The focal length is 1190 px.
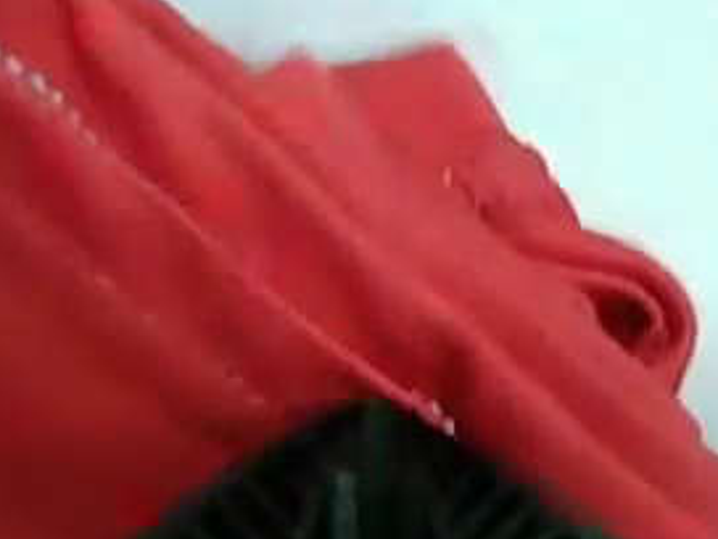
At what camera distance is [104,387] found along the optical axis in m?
0.128

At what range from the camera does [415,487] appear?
120 millimetres

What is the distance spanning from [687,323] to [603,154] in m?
0.022

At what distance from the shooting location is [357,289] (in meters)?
0.126

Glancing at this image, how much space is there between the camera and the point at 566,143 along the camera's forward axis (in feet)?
0.445

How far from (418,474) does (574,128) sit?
0.044m

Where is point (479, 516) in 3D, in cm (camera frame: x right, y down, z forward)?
(1.1, 2.3, 11.2)

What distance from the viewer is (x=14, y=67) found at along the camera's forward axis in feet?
0.406

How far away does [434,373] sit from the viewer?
0.128m

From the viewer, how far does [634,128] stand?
0.441ft

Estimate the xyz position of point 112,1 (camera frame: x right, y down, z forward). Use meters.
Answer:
(-0.025, -0.028, 0.126)

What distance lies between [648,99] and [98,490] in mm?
74

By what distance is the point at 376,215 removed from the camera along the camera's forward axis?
0.128 m

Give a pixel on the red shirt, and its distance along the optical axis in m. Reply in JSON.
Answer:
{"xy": [9, 247], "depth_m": 0.126}
